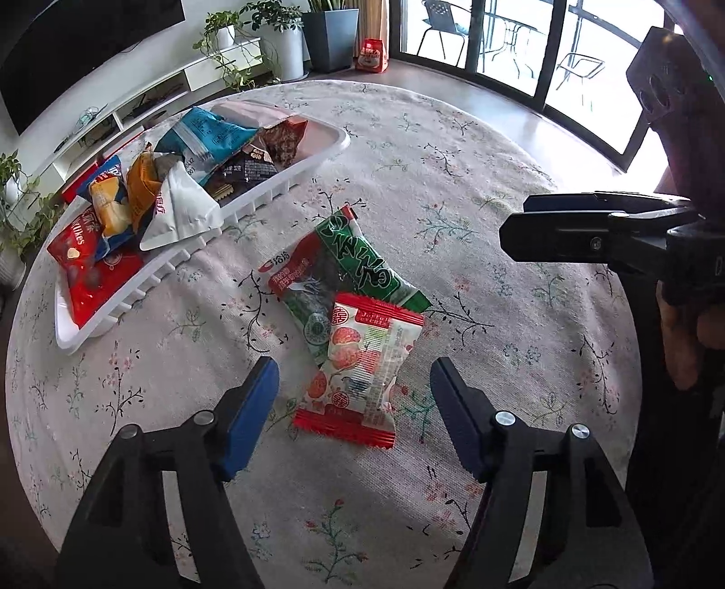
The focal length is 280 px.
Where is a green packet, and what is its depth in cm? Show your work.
Pixel: (333, 260)
Edges: (292, 315), (382, 259)
Span in the image = √((382 − 292)² + (315 − 259)²) = 106 px
Physical span ≈ 5.5 cm
Distance = focal length × physical span / span in the image = 280 × 5.5 / 106 = 14.5 cm
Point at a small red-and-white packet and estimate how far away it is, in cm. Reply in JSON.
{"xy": [345, 401], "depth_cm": 11.3}
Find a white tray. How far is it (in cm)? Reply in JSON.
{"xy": [316, 140], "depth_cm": 21.3}
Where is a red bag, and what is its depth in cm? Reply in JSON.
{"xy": [374, 56], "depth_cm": 149.6}
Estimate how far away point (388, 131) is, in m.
0.249
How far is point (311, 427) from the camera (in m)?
0.113
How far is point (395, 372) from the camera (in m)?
0.120
